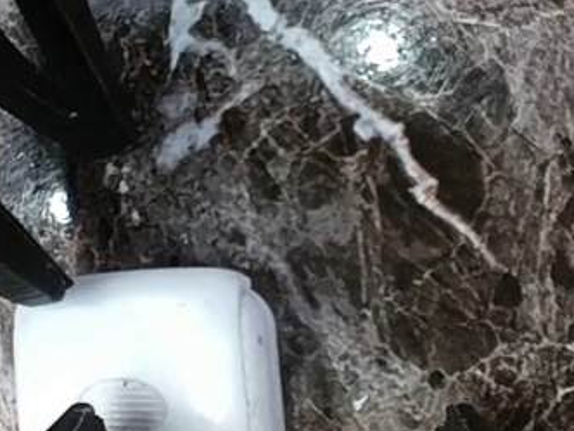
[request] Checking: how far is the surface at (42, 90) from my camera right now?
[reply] 11.8 cm
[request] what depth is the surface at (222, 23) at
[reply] 12.9 cm
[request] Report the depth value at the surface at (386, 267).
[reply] 11.1 cm
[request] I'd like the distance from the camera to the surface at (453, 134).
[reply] 11.2 cm
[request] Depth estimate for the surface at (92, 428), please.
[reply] 9.2 cm
